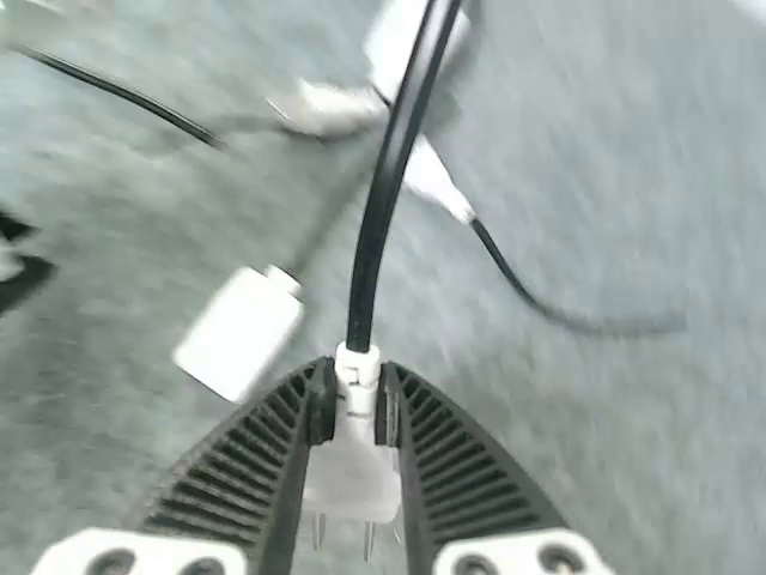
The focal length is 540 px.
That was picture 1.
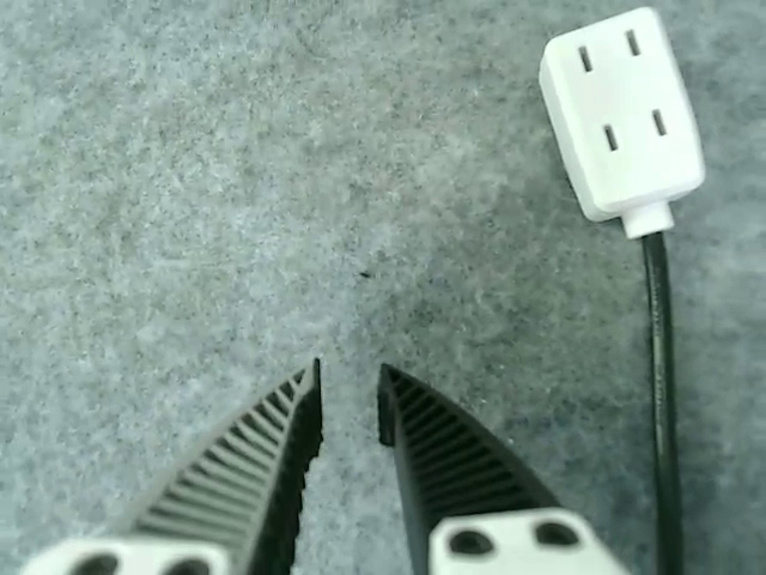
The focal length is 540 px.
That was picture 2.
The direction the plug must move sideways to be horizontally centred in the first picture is right.
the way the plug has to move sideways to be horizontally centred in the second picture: left.
